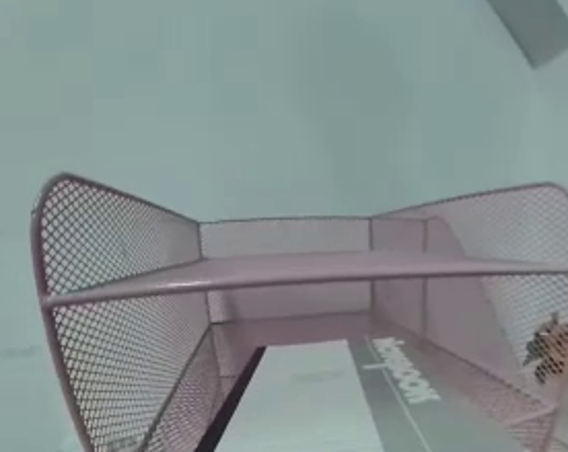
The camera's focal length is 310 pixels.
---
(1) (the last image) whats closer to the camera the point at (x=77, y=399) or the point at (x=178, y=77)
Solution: The point at (x=77, y=399)
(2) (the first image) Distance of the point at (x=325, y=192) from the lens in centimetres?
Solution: 48.2 cm
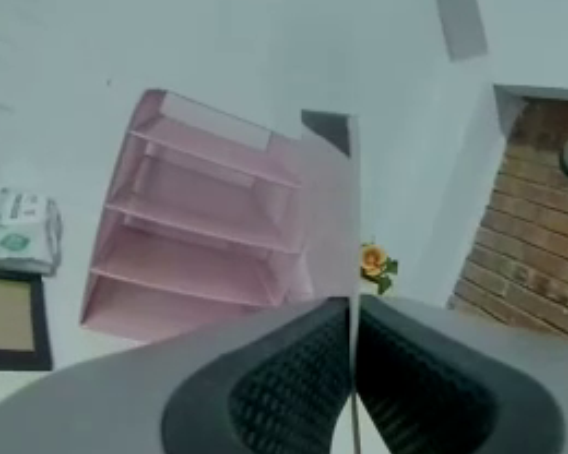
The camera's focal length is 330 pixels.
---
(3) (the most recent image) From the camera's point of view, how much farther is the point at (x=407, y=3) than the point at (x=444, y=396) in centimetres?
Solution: 63.5 cm
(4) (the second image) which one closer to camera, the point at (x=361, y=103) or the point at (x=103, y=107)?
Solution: The point at (x=103, y=107)
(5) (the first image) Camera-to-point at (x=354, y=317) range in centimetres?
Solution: 38.9 cm
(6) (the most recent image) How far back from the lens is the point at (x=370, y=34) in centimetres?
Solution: 70.6 cm
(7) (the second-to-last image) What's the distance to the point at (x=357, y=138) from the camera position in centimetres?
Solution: 50.1 cm
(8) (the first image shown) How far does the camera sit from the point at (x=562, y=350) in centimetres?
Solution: 10.9 cm
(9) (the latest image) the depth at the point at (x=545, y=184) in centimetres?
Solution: 73.2 cm
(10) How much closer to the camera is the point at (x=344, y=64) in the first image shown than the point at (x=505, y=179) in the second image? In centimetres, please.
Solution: 32.9 cm
